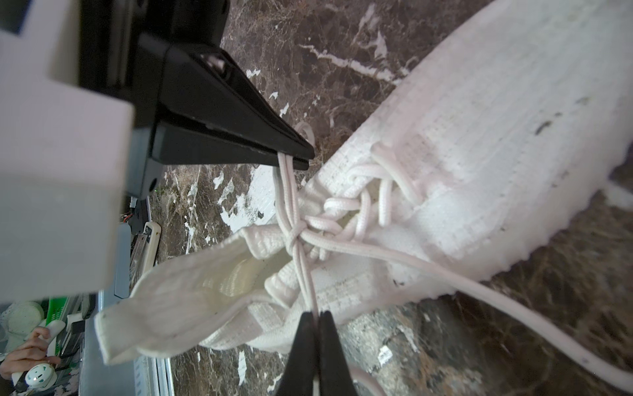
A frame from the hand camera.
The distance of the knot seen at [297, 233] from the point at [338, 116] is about 0.100 meters.
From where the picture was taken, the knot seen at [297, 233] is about 0.106 meters away.
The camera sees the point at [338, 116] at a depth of 0.169 meters.
